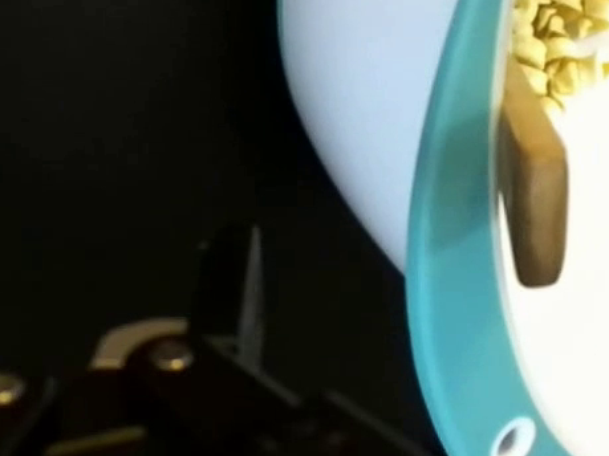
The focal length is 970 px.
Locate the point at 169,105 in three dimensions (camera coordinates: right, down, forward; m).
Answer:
(-0.047, -0.043, 0.338)

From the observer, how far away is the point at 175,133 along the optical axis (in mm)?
344

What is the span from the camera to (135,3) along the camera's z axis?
12.61 inches

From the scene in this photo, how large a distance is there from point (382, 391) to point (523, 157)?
308mm

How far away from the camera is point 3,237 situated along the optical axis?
0.311 meters

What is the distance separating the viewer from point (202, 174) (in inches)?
13.99

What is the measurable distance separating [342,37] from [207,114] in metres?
0.093

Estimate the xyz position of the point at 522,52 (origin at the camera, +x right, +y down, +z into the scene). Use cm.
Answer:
(9.5, -7.7, 41.8)

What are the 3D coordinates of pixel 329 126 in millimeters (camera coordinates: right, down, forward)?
(8, -32, 303)

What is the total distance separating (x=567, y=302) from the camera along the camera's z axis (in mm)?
387

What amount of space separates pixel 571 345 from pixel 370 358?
0.109m

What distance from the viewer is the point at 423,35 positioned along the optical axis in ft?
0.733

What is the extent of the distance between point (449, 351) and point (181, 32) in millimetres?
166

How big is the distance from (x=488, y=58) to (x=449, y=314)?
0.190 ft

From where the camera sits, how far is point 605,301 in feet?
1.280

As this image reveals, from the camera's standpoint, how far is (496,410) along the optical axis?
23.6 centimetres

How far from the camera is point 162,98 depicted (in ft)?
1.103

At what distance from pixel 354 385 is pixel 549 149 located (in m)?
0.292
